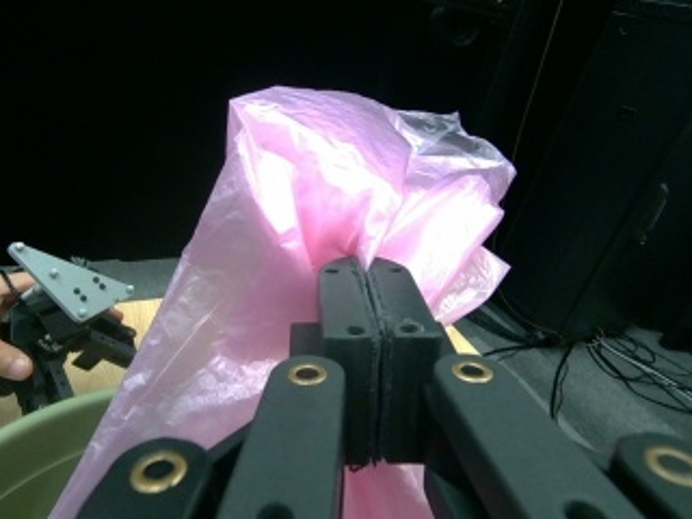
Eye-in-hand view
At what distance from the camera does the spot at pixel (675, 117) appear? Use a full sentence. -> The spot at pixel (675, 117) lies at roughly 4.3 ft from the camera.
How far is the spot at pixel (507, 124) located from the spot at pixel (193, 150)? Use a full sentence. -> Measured in 3D, the distance from the spot at pixel (507, 124) to the spot at pixel (193, 150) is 3.2 ft.
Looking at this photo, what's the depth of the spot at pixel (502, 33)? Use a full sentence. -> The spot at pixel (502, 33) has a depth from the camera of 4.4 ft.
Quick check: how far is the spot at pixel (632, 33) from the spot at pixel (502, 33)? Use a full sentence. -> The real-world distance between the spot at pixel (632, 33) and the spot at pixel (502, 33) is approximately 1.1 ft.
